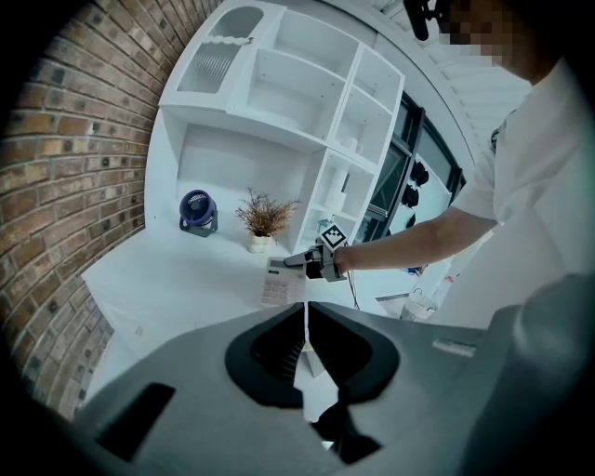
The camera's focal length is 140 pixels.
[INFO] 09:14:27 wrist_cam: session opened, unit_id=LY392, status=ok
**Question:** camera to point (245, 188) distance pls
Use inches. Answer in JSON.
**Answer:** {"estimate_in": 28.9}

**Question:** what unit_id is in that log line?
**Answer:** LY392

**Question:** Estimate the distance that separates the calculator located at (281, 282) and point (303, 223). Use inches. Answer in JSON.
**Answer:** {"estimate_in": 12.1}

**Question:** distance camera the calculator located at (281, 282)
Use inches. Answer in JSON.
**Answer:** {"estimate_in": 14.8}

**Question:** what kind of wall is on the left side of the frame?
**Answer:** A brick wall

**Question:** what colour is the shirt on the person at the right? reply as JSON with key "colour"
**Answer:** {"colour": "white"}

**Question:** What distance is point (303, 223) from the camera at in inches? Answer in JSON.
**Answer:** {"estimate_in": 24.1}

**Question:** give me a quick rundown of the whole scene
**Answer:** A fisheye view over a gripper's dark jaws shows a white desk with a shelving unit above it, next to a brick wall. On the desk are a round dark blue fan-like device, a pot of dried brownish plants and a pale calculator. A person in a white shirt reaches in from the right with a device with a square black-and-white marker at their hand.

